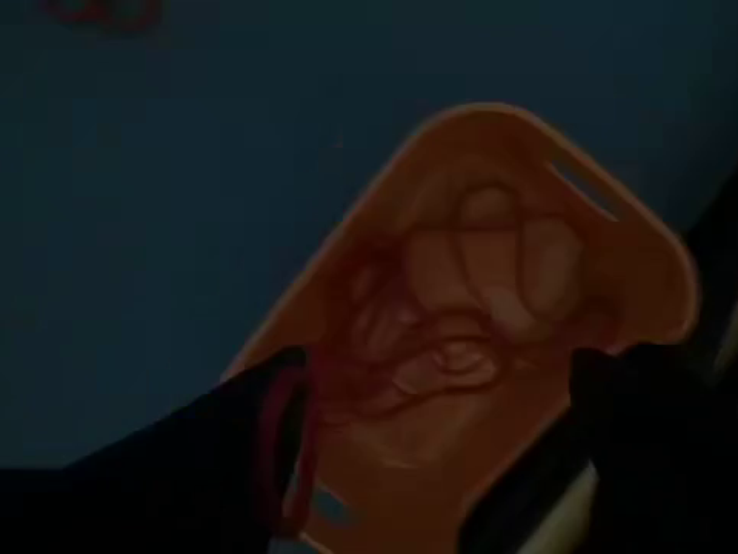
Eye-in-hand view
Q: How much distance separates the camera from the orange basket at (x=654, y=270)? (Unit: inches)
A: 6.0 in.
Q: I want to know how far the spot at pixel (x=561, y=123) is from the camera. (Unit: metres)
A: 0.194 m.
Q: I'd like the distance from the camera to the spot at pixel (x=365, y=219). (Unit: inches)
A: 6.4 in.
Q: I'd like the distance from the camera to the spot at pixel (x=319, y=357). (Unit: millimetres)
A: 213 mm.
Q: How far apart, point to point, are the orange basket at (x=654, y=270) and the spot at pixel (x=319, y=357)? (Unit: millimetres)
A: 131 mm.
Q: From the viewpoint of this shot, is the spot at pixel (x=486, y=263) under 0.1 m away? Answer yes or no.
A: No.
